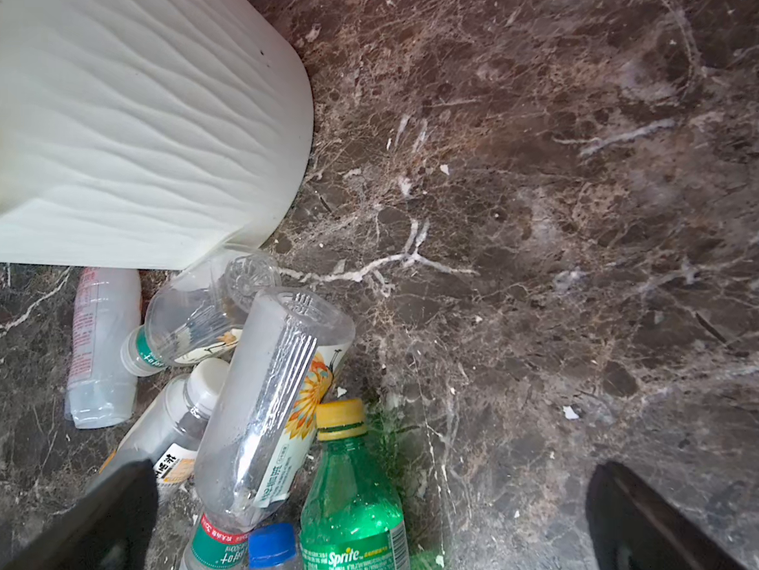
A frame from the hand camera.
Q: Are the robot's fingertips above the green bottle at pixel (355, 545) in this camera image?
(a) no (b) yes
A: b
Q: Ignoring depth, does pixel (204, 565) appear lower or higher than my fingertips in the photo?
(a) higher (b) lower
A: b
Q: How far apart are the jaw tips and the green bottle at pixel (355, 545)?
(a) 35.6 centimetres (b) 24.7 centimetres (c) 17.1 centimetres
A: c
